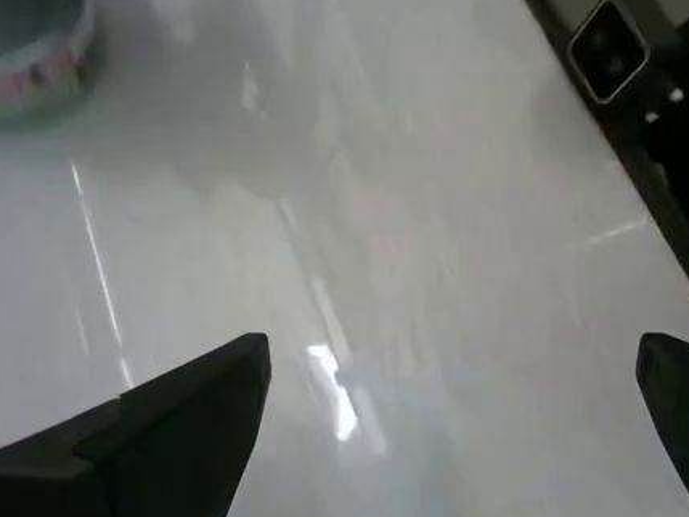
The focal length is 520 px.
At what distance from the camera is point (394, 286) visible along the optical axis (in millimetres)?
240

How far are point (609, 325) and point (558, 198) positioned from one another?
7.1 cm

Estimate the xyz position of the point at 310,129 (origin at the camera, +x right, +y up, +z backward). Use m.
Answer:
(-0.016, 0.065, -0.265)

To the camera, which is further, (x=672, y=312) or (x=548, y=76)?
(x=548, y=76)

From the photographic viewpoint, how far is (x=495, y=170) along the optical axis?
26.9 cm

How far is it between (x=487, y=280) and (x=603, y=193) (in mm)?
90

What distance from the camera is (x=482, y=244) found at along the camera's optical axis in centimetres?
25.2

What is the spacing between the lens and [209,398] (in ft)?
0.275

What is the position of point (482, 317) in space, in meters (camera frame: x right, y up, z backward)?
(0.065, -0.028, -0.239)

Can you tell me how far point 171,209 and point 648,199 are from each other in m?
0.247

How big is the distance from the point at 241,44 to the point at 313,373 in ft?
0.572

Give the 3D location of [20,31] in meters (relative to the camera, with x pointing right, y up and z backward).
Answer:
(-0.143, 0.101, -0.250)

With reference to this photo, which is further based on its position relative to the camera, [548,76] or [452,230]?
[548,76]

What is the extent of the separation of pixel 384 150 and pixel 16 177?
0.164 m

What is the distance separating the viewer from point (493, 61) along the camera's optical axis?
0.967ft

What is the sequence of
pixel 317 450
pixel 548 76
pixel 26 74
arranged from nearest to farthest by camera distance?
pixel 317 450
pixel 26 74
pixel 548 76

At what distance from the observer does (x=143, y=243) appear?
0.776ft

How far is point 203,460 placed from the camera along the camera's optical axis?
0.083 metres

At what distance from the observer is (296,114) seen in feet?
0.878

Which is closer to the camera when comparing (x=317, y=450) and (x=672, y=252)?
(x=317, y=450)

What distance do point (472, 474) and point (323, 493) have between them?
6.3 centimetres

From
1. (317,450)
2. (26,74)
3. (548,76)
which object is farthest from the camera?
(548,76)

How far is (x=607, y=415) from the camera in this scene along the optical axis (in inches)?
9.00
